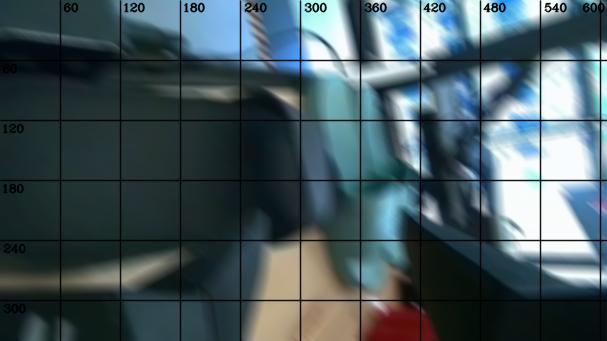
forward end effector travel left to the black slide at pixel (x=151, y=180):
42 mm
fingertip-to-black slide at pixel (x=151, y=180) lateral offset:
88 mm left
